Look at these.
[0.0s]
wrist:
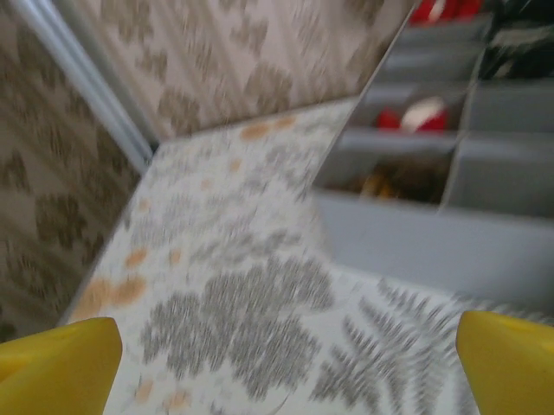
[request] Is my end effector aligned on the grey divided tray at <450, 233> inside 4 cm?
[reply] no
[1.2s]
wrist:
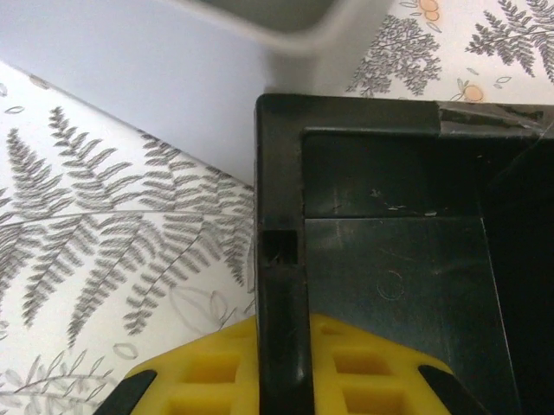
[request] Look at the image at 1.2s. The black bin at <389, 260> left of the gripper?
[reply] no
